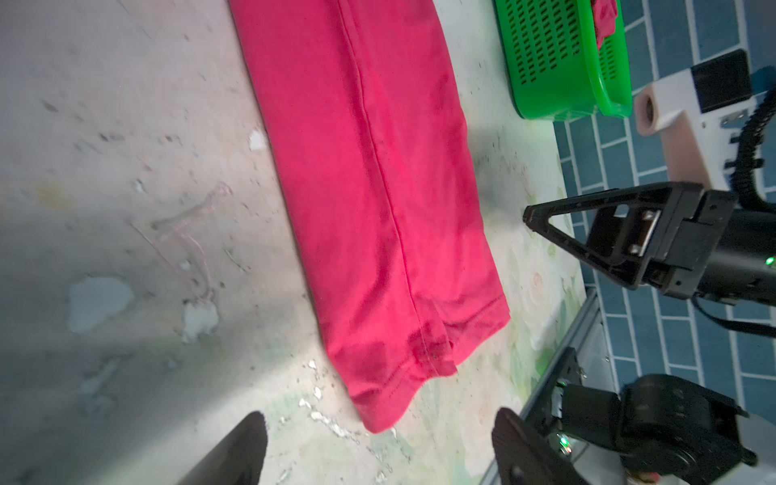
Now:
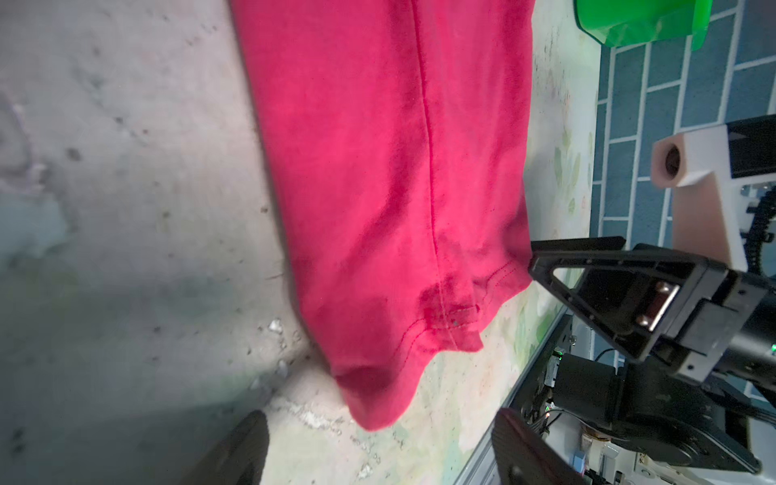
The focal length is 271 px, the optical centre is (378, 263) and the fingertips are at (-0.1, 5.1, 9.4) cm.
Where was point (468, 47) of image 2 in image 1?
[423, 173]
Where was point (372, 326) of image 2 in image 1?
[373, 361]
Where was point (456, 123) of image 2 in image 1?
[421, 219]
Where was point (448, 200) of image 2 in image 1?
[418, 272]
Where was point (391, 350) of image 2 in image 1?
[387, 377]
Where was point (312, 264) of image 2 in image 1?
[332, 324]
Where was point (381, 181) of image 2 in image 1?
[371, 268]
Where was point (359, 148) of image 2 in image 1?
[354, 252]
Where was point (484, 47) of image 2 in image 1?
[437, 165]
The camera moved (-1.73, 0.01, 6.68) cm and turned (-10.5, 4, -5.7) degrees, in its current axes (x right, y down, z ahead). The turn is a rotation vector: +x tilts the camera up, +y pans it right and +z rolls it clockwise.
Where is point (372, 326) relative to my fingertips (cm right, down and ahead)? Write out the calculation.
Match in image 1: (373, 361)
Lens distortion: small
Without the rotation = (373, 361) rotated by (10.5, -4, 5.7) degrees = (348, 306)
Shift in x = 348 - 372 = -24 px
Pixels from centre = 348 - 378 = -30 px
Depth = (focal length · move right - pixels from centre · move ahead) / shift = (271 · (-1.73) - (-30) · 6.68) / (-24) = (-468.83 - (-200.4)) / (-24) = -268.43 / (-24) = 11.2 cm
Right of the camera ≈ -0.2 cm
Down from the camera ≈ 2.4 cm
From the fingertips = (right, down, depth) - fingertips = (-0.2, 2.4, 11.2) - (-0.1, 5.1, 9.4) = (-0.1, -2.7, 1.8) cm
Between the fingers? no
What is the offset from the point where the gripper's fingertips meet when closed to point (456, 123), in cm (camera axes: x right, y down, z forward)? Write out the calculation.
Match in image 1: (421, 219)
Lens distortion: small
Without the rotation = (421, 219) rotated by (10.5, -4, 5.7) degrees = (410, 170)
Shift in y = 170 - 123 = 47 px
Pixels from centre = 170 - 263 = -93 px
Depth = (focal length · move down - pixels from centre · move ahead) / shift = (271 · 0.01 - (-93) · 6.68) / 47 = (2.71 - (-621.24)) / 47 = 623.95 / 47 = 13.3 cm
Right of the camera ≈ 3.8 cm
Down from the camera ≈ -6.4 cm
From the fingertips = (right, down, depth) - fingertips = (3.8, -6.4, 13.3) - (-0.1, 5.1, 9.4) = (3.9, -11.5, 3.9) cm
Between the fingers? no
